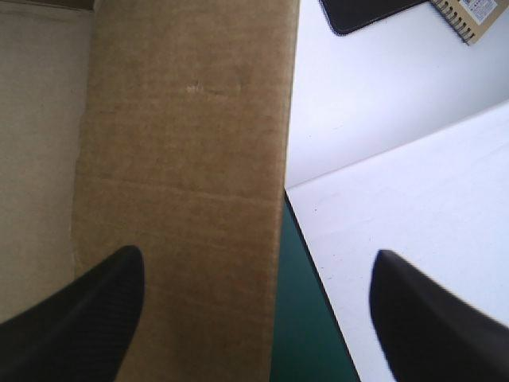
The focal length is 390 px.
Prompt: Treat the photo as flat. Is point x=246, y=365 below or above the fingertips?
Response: Below

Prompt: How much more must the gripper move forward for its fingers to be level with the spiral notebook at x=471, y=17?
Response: Approximately 326 mm

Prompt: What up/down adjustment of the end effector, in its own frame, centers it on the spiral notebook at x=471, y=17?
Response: Up by 78 mm

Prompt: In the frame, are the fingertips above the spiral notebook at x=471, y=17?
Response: No

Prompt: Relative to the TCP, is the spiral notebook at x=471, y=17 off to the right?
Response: Yes

